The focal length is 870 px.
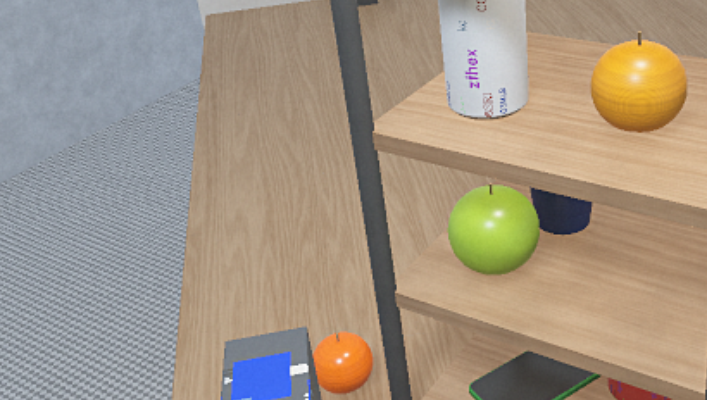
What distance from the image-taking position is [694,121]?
2.045 ft

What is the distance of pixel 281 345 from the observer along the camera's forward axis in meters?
0.66

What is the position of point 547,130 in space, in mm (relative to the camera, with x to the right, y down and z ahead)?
(146, -52, 643)

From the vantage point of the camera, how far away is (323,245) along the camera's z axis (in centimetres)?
114.1

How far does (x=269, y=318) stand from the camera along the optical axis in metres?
1.03

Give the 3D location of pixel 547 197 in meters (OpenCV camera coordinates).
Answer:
(0.174, -0.002, 0.771)

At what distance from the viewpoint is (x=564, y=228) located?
30.94 inches

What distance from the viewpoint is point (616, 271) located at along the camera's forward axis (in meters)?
0.73

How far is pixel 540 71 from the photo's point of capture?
73.3 cm

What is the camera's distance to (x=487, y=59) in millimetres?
638

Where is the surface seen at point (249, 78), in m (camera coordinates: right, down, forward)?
(-0.187, -0.224, 1.635)

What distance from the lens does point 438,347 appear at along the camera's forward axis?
0.94m
